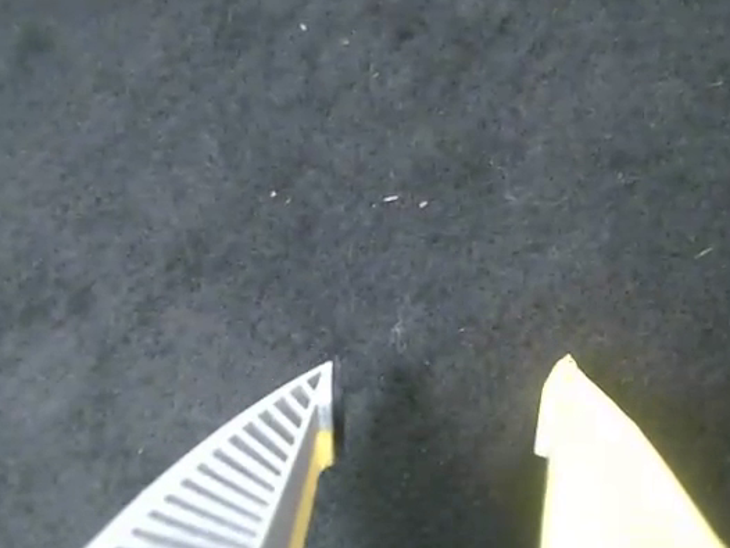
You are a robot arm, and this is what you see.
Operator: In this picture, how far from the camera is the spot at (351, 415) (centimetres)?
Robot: about 13.9 cm
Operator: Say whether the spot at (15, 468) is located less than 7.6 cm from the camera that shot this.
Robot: nope
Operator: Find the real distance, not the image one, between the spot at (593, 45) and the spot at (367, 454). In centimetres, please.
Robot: about 10.6 cm
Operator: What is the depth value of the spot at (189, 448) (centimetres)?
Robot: about 14.0 cm
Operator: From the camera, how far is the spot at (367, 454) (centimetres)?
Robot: about 13.8 cm
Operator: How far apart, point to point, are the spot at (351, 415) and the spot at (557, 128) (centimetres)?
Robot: about 7.9 cm
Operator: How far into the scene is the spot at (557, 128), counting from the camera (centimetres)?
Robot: about 14.4 cm
